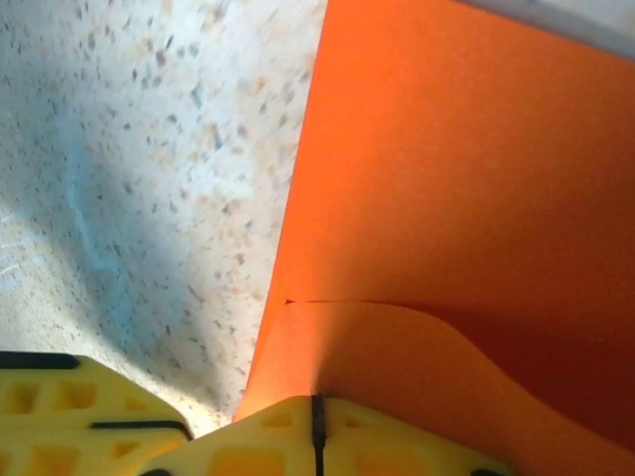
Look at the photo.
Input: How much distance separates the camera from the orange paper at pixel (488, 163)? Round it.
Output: Around 2 inches.
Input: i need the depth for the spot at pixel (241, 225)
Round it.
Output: Roughly 4 inches.
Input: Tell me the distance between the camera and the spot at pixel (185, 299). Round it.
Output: 5 inches or so.
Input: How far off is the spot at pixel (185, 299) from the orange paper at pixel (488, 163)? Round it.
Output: Estimated: 3 inches.
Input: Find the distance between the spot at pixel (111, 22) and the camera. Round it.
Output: I'd say 4 inches.
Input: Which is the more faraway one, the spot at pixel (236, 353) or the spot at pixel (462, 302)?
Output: The spot at pixel (236, 353) is more distant.
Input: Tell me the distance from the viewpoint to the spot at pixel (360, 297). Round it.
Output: Roughly 3 inches.
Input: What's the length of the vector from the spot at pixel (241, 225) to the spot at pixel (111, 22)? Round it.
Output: It's about 2 inches.
